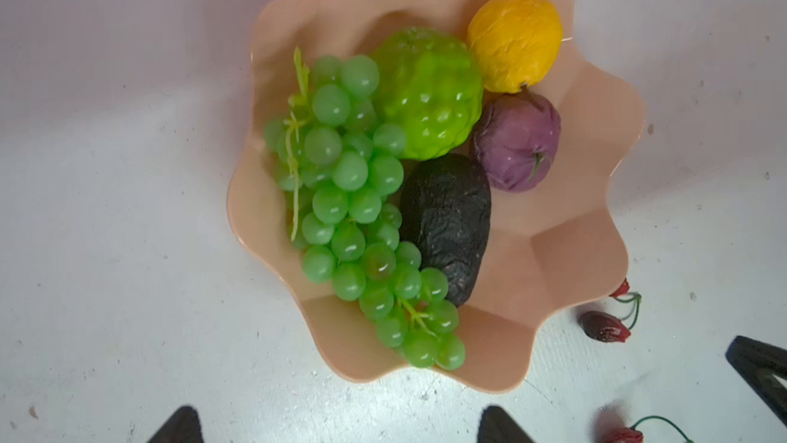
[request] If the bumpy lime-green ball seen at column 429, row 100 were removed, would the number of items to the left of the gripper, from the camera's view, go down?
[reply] No
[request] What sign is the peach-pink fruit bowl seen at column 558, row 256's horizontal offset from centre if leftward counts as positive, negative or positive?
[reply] Negative
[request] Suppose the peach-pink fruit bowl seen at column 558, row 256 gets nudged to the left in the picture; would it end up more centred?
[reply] Yes
